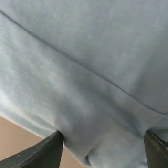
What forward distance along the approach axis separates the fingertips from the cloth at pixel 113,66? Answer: 0.020 metres.
